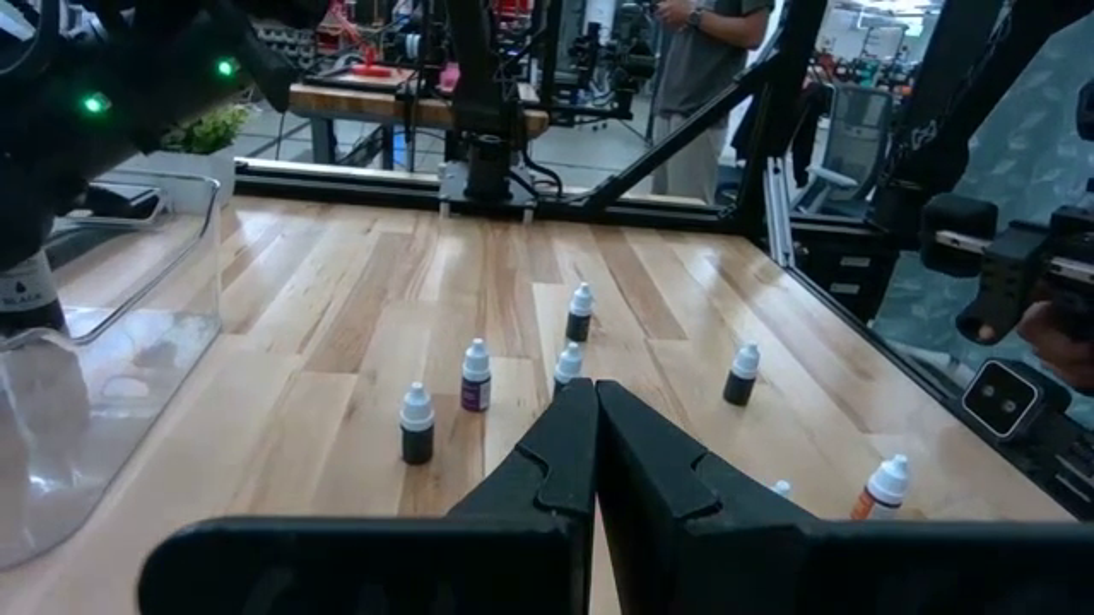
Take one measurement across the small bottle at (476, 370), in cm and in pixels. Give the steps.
Actual span ≈ 4.8 cm
Edge pixels: (476, 339), (476, 410)
Span in the image = 410 - 339 = 71 px
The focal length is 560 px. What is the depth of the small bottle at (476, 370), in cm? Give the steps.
Distance = focal length × actual span / span in the image = 560 × 4.8 / 71 = 37.9 cm
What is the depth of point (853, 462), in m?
0.36
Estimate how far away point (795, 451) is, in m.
0.37
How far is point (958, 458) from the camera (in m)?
0.38
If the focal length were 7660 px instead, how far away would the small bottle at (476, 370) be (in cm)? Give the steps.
Distance = focal length × actual span / span in the image = 7660 × 4.8 / 71 = 517.9 cm
